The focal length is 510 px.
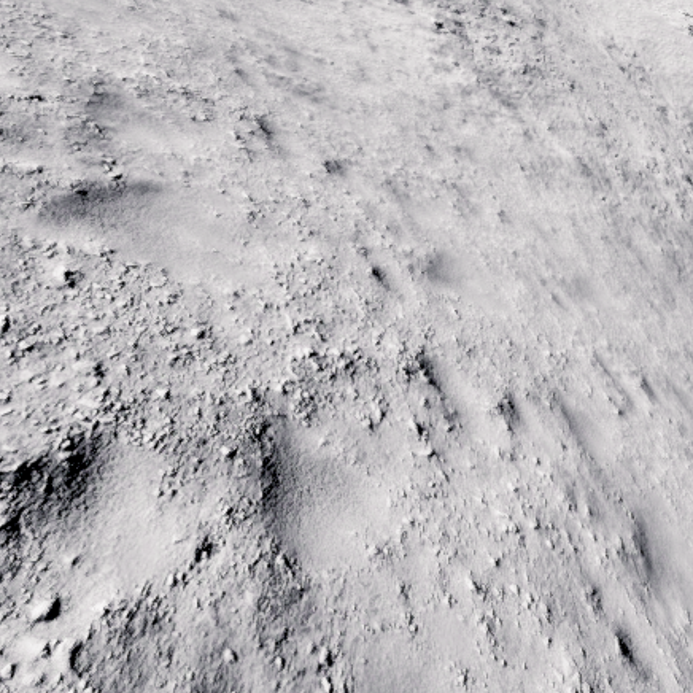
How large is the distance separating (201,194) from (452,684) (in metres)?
4.47

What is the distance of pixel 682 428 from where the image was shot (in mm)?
7540

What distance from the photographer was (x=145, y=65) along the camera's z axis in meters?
6.43

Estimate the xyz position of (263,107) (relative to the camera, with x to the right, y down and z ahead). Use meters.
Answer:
(-1.12, -3.24, 7.54)

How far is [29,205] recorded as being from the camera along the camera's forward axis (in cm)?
373

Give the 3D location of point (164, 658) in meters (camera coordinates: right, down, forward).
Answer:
(-0.79, 1.36, 2.13)

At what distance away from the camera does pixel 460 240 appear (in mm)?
8073

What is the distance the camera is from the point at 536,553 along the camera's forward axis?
3.82 meters

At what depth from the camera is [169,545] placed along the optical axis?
8.18ft

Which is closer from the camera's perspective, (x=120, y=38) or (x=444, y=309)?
(x=444, y=309)

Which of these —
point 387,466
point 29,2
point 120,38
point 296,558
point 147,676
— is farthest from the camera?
point 120,38

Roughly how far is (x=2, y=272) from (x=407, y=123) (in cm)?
934

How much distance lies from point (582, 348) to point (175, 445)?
6.57 meters

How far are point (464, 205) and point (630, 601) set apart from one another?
706 cm

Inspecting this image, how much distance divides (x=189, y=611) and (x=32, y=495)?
894mm

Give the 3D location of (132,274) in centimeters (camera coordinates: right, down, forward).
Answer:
(-148, -48, 375)

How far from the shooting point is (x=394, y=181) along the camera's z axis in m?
8.36

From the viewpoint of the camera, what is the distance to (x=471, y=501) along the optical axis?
12.7ft

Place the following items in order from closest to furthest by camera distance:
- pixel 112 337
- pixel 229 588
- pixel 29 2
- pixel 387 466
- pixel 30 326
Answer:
pixel 229 588
pixel 30 326
pixel 112 337
pixel 387 466
pixel 29 2

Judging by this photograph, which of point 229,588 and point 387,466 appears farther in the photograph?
point 387,466

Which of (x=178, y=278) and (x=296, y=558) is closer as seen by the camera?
(x=296, y=558)

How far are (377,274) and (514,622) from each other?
12.3ft

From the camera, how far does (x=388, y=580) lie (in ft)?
9.73
